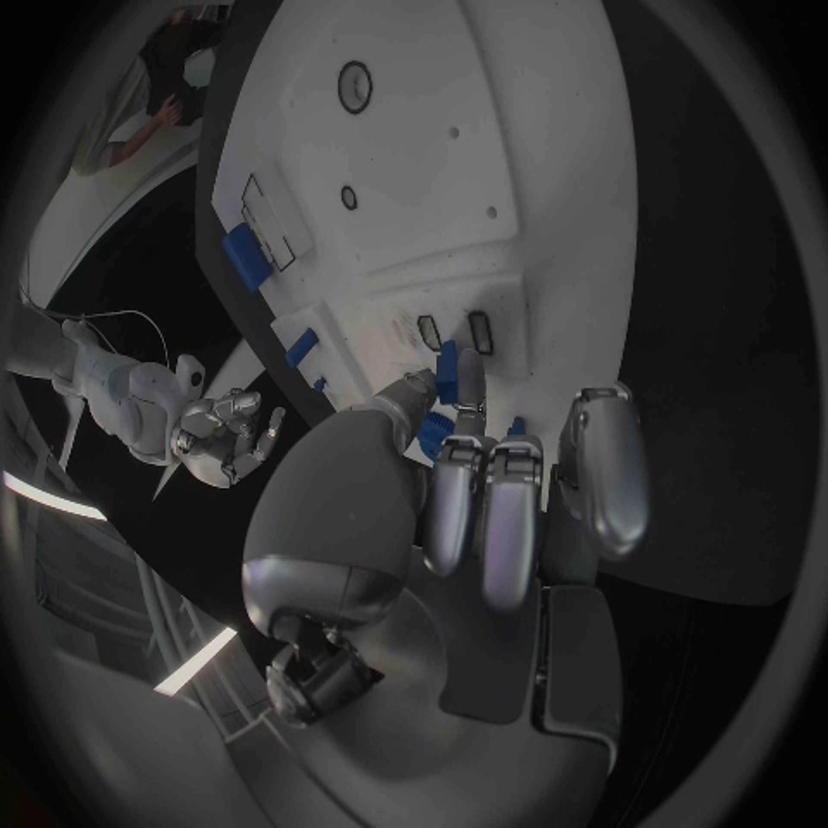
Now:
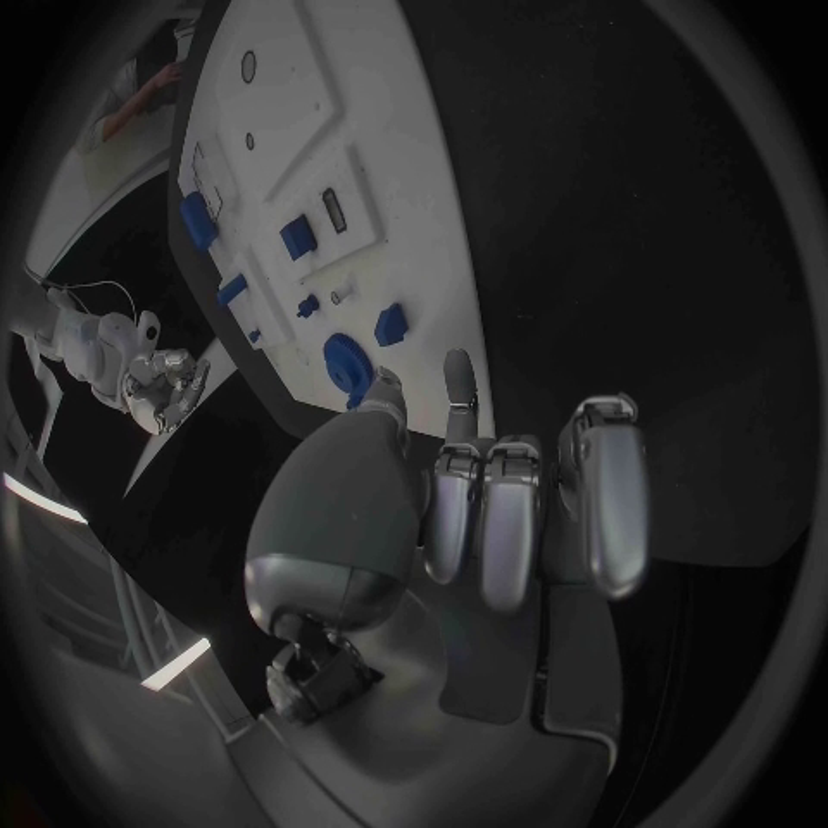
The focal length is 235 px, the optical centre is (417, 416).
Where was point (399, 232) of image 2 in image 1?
[548, 373]
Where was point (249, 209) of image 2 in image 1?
[328, 265]
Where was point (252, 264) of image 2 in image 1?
[326, 321]
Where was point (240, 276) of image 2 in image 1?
[310, 331]
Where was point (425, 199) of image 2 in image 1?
[586, 362]
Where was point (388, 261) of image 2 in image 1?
[525, 388]
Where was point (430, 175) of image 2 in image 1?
[600, 346]
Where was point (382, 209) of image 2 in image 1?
[536, 349]
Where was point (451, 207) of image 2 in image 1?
[608, 378]
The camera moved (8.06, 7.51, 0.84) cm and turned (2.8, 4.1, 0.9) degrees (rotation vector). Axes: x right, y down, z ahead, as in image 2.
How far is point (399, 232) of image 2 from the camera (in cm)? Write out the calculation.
In image 1: (548, 373)
Lens distortion: too large to triangulate
Depth by eye ~ 12.7 cm
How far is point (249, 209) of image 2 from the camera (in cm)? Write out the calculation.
In image 1: (328, 265)
Lens distortion: too large to triangulate
Depth by eye ~ 16.4 cm
